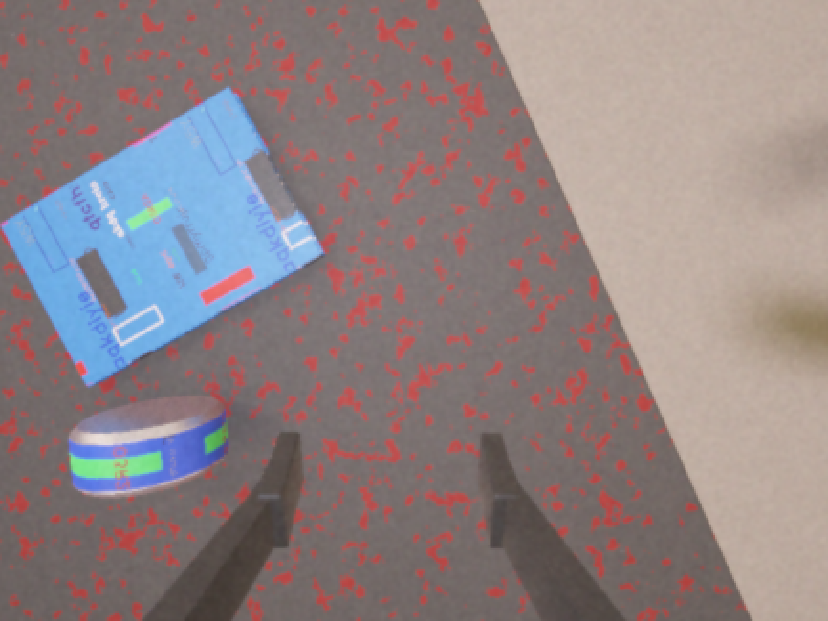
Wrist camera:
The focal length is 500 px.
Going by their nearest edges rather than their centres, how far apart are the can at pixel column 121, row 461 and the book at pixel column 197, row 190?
2.5 cm.
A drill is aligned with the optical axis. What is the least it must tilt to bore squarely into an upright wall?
84 degrees.
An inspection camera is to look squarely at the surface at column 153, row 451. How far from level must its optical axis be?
59 degrees.
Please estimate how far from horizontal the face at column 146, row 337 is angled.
1 degree.
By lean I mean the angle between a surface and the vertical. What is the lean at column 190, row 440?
32 degrees.
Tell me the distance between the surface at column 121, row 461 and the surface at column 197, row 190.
17.0 cm.
